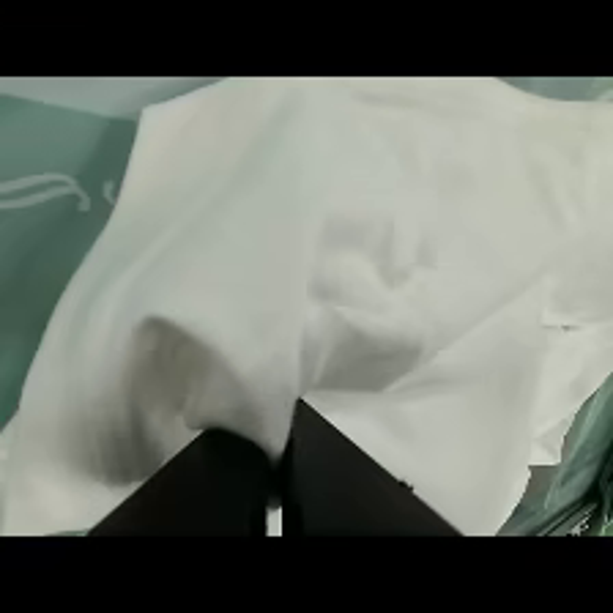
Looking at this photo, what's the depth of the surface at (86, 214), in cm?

16.0 centimeters

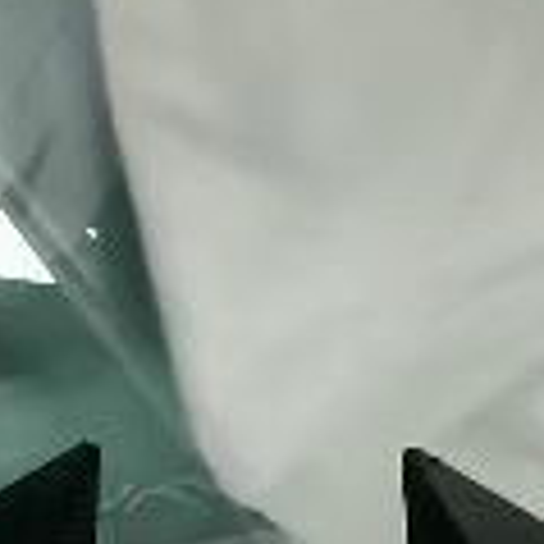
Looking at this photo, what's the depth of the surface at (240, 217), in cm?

19.2 centimeters

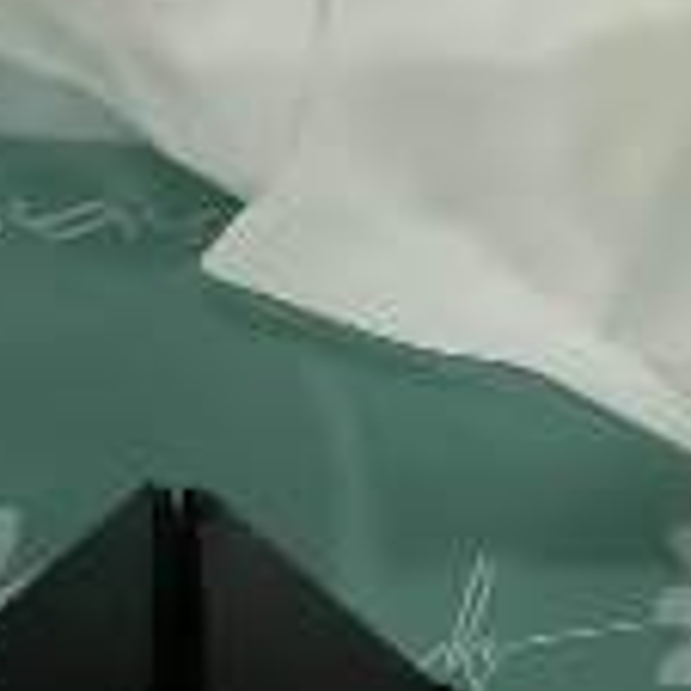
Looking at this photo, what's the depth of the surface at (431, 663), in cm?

40.3 centimeters

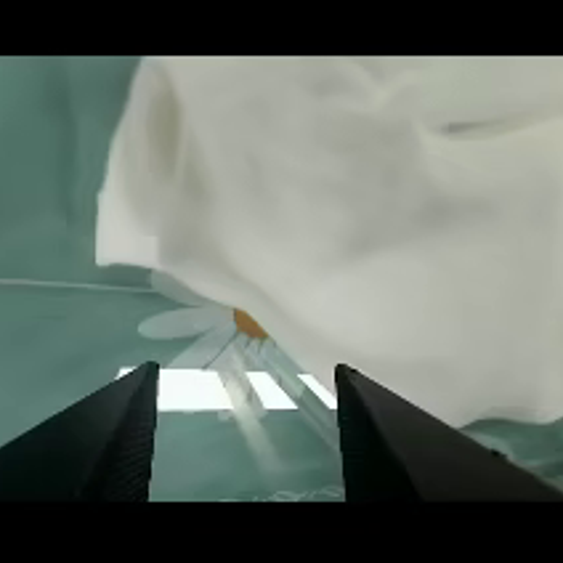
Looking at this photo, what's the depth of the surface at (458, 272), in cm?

34.9 centimeters

